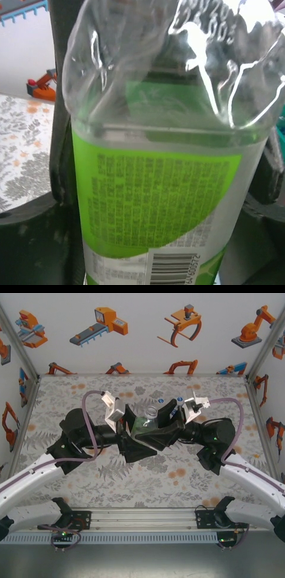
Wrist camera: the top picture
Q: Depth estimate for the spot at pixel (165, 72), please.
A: About 2.1 inches.
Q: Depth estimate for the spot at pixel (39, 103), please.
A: About 28.4 inches.
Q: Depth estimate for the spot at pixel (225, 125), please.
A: About 2.1 inches.
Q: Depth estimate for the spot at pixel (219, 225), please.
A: About 2.7 inches.
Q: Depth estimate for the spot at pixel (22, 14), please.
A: About 24.5 inches.
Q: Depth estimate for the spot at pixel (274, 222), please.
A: About 2.4 inches.
